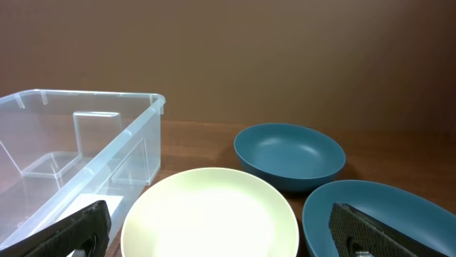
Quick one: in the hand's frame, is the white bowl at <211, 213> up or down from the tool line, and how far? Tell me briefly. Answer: You'd move 18.8 cm down.
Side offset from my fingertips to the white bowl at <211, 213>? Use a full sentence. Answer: The horizontal offset in the image from the tool tip to the white bowl at <211, 213> is 2.3 cm to the left.
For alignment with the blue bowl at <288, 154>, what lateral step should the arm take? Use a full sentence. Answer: In the left-right direction, the blue bowl at <288, 154> is displaced from the claw by 13.1 cm to the right.
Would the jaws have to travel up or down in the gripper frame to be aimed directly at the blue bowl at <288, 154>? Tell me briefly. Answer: Move the gripper down.
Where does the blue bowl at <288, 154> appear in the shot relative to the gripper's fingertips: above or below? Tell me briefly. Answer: The blue bowl at <288, 154> appears above the gripper's fingertips in the shot.
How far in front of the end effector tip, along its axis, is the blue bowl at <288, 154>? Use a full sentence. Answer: Moving straight along its axis, the tool tip reaches the level of the blue bowl at <288, 154> after 35.3 cm.
